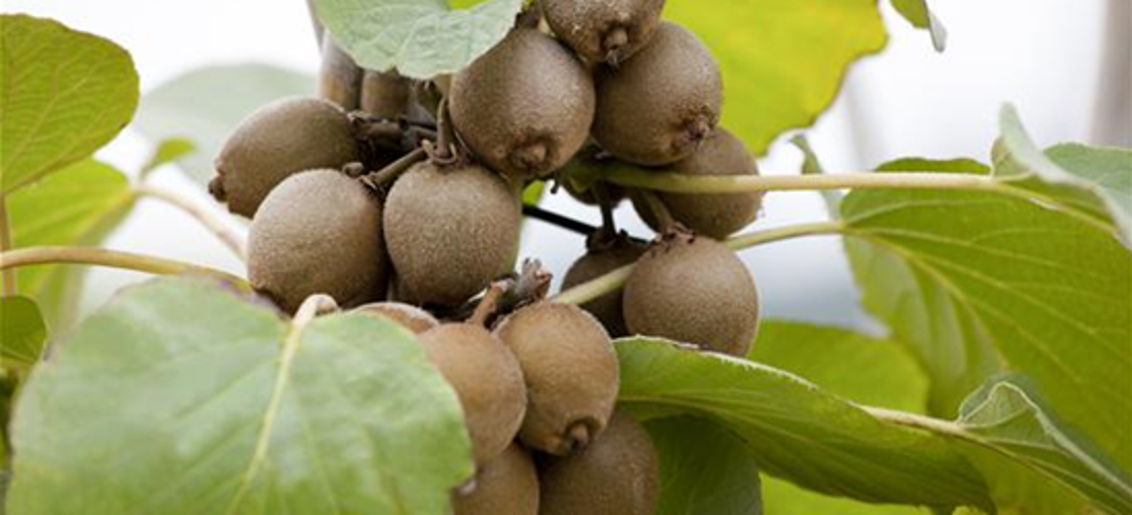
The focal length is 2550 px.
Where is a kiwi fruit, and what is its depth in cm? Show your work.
Pixel: (561, 375)
Edges: (549, 303), (576, 450)
Size in pixels = √((576 - 549)² + (450 - 303)²) = 149 px
True size ≈ 5.3 cm
Distance from the camera = focal length · true size / size in pixels = 2550 · 5.3 / 149 = 90.7 cm
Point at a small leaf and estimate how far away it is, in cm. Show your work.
Pixel: (798, 429)
Edges: (621, 359), (988, 503)
Size in pixels = √((988 - 621)² + (503 - 359)²) = 394 px
True size ≈ 15.2 cm
Distance from the camera = focal length · true size / size in pixels = 2550 · 15.2 / 394 = 98.4 cm
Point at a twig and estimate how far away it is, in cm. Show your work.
Pixel: (198, 217)
Edges: (139, 186), (246, 252)
Size in pixels = √((246 - 139)² + (252 - 186)²) = 126 px
True size ≈ 5.7 cm
Distance from the camera = focal length · true size / size in pixels = 2550 · 5.7 / 126 = 115.4 cm
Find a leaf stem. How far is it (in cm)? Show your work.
Pixel: (788, 180)
Edges: (603, 176), (994, 184)
Size in pixels = √((994 - 603)² + (184 - 176)²) = 391 px
True size ≈ 15.4 cm
Distance from the camera = focal length · true size / size in pixels = 2550 · 15.4 / 391 = 100.4 cm
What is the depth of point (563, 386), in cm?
89.6
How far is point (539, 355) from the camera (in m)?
0.899
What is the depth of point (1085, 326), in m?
1.114
